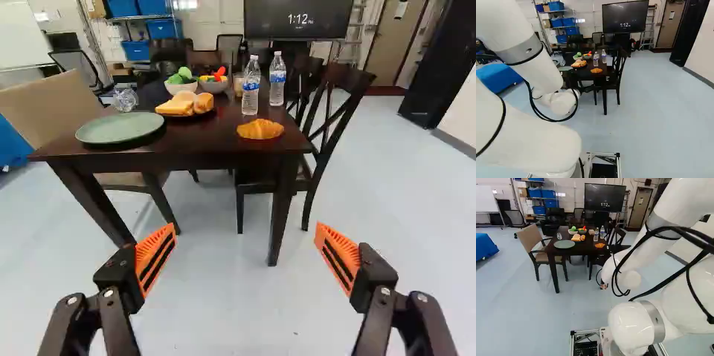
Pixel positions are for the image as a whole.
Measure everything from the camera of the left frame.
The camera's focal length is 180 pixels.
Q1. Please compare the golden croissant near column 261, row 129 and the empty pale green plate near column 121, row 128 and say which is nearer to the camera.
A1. the golden croissant

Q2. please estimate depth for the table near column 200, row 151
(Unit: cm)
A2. approx. 48.9 centimeters

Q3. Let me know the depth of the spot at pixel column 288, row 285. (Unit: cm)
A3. approx. 88.0 centimeters

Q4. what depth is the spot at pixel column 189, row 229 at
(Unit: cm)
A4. approx. 110.8 centimeters

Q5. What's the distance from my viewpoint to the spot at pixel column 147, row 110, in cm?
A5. approx. 72.8 centimeters

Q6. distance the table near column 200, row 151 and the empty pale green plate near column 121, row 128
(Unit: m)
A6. approx. 0.325 meters

